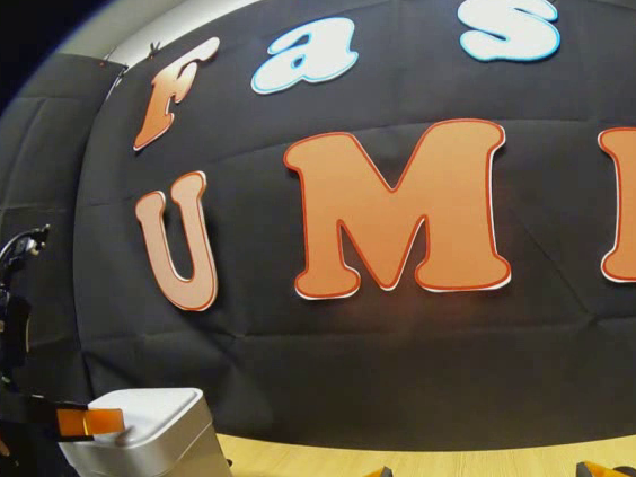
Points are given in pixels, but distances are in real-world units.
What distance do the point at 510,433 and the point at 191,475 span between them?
0.543 meters

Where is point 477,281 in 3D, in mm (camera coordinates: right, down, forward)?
(239, 71, 498)

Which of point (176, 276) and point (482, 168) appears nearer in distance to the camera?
point (482, 168)

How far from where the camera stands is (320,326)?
0.613 m

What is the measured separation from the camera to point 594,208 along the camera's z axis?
43.3 cm

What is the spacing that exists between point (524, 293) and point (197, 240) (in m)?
0.627

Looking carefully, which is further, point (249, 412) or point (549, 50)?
point (249, 412)

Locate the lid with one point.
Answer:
(143, 413)

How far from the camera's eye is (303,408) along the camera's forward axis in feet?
2.113

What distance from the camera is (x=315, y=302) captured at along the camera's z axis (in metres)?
0.616

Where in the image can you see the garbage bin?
(155, 475)

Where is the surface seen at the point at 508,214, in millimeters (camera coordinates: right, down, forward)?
(279, -49, 488)

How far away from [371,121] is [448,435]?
0.651 metres

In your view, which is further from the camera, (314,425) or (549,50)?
(314,425)

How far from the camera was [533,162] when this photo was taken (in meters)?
0.475

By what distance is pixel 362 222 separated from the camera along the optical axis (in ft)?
1.894

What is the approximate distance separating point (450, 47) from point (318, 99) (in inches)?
10.02

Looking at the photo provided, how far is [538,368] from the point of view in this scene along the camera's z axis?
46.0cm

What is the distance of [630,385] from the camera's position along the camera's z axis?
388 mm
